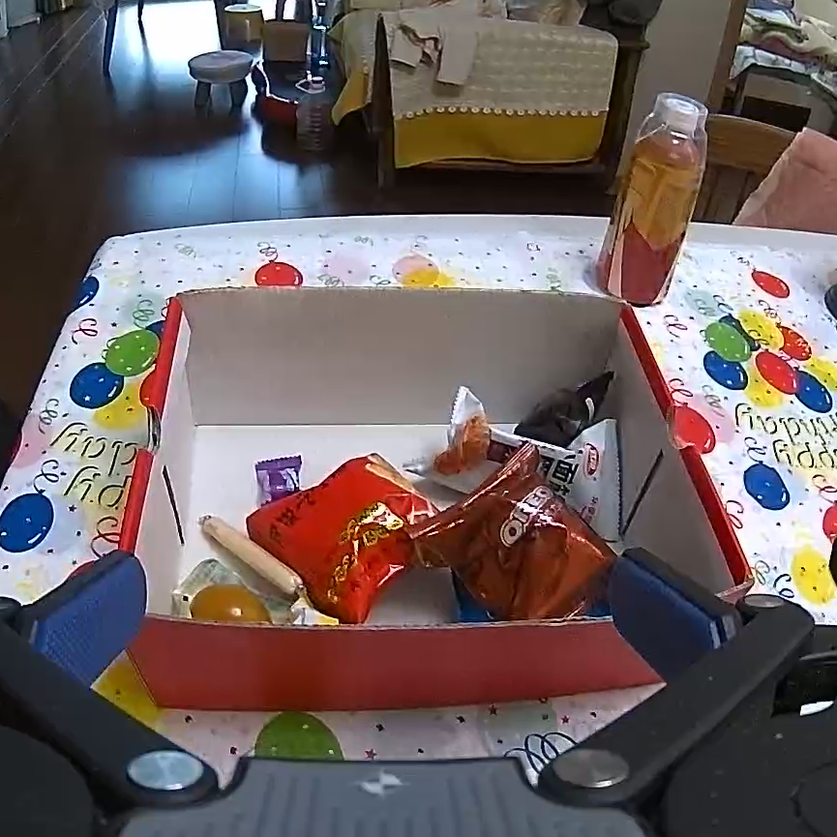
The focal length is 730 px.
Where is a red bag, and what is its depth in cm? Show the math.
Location: (344, 538)
Edges: (298, 576), (403, 476)
Size in pixels = sqrt((403 - 298)^2 + (576 - 476)^2) = 145 px
Physical size ≈ 7.7 cm
Depth = focal length * physical size / size in pixels = 730 * 7.7 / 145 = 38.8 cm
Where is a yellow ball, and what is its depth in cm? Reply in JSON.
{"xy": [228, 603], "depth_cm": 35.4}
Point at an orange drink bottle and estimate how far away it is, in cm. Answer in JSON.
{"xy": [654, 204], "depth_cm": 55.9}
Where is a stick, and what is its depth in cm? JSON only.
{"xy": [253, 562], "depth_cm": 38.5}
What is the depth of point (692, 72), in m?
2.11
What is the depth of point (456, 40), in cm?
184.6
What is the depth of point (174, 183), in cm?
224.5
